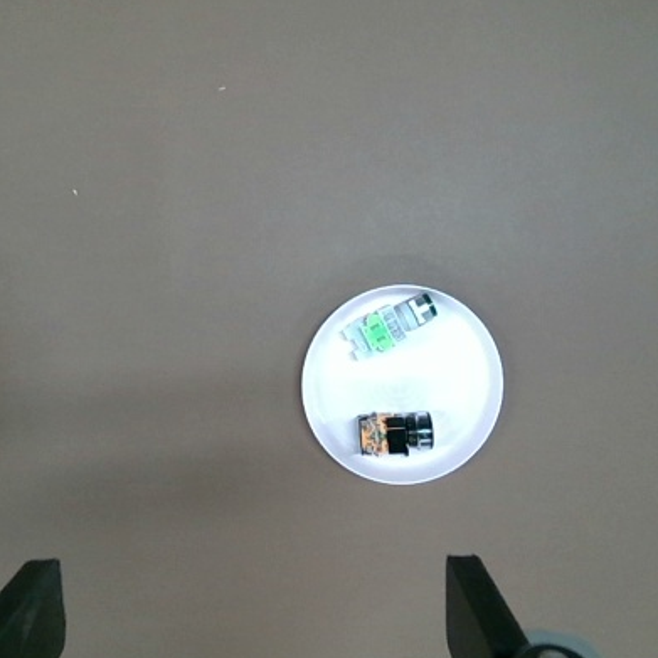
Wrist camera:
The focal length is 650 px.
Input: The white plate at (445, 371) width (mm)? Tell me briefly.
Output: The width of the white plate at (445, 371) is 184mm.
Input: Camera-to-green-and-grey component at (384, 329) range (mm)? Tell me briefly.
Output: The depth of the green-and-grey component at (384, 329) is 581mm.
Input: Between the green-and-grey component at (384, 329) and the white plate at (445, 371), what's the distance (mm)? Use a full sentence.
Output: The white plate at (445, 371) lies at a distance from the green-and-grey component at (384, 329) of about 78mm.
